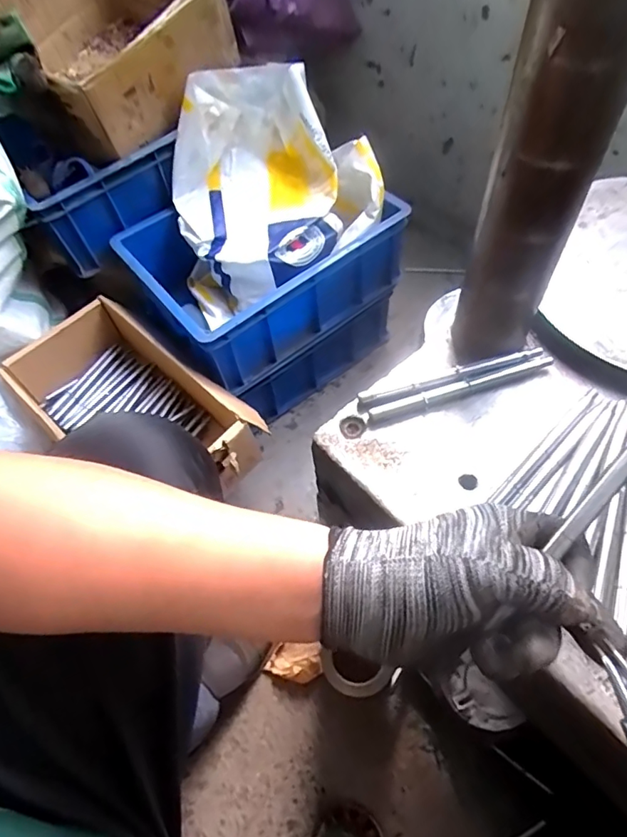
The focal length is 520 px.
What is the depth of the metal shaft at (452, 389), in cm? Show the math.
Endpoints: (367, 418), (553, 360)
Physical span ~ 16.6 cm
Span in the image = sqrt((553 - 367)**2 + (418 - 360)**2) = 195 px
Depth = focal length * physical span / span in the image = 520 * 16.6 / 195 = 44.3 cm
